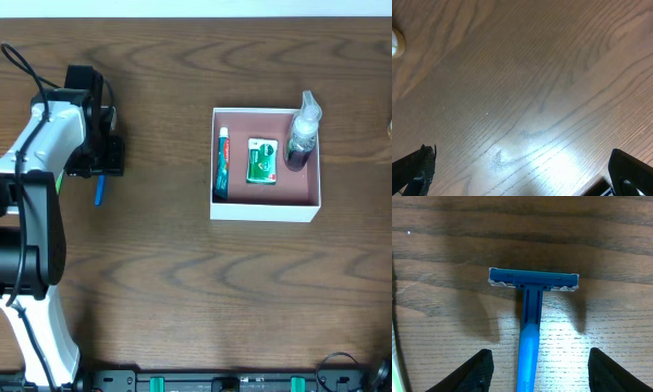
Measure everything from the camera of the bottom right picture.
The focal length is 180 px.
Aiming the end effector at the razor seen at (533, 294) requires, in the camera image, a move up.
